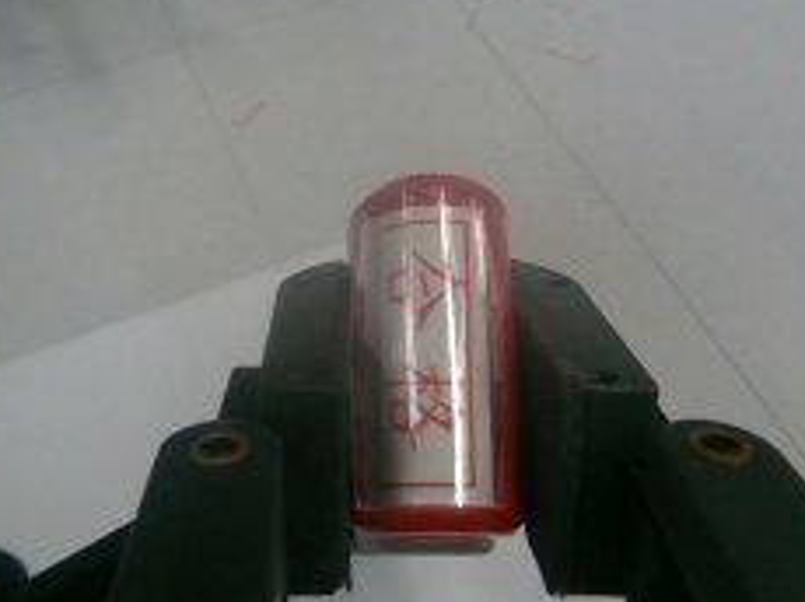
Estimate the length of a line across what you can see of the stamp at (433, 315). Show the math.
True size ~ 4.2 cm
Endpoints: (430, 176), (438, 533)
Apparent size = sqrt((438 - 430)**2 + (533 - 176)**2) = 357 px
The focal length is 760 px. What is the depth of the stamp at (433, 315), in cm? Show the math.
Distance from the camera = focal length * true size / apparent size = 760 * 4.2 / 357 = 8.9 cm
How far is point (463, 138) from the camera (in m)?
0.227
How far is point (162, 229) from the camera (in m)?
0.212
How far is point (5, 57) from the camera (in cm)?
25.0
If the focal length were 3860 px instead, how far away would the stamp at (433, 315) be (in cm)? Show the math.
Distance from the camera = focal length * true size / apparent size = 3860 * 4.2 / 357 = 45.4 cm
